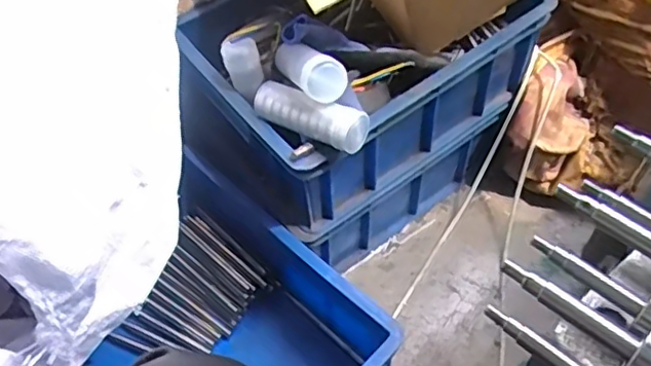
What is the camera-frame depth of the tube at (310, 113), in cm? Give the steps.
Edges: (254, 96), (367, 136)
Physical size parallel to the image plane ~ 12.3 cm
Size in the image = sqrt((367 - 254)**2 + (136 - 96)**2) = 120 px
Focal length ~ 620 px
Depth = focal length * physical size / size in the image = 620 * 12.3 / 120 = 63.5 cm
